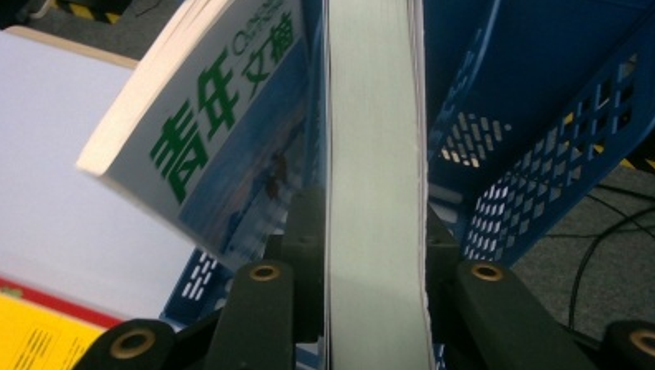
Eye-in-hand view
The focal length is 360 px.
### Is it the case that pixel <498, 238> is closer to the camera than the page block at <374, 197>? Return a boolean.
False

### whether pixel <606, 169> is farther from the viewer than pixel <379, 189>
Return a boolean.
True

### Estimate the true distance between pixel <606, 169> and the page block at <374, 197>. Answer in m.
0.181 meters.

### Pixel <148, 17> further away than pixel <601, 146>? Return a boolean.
True

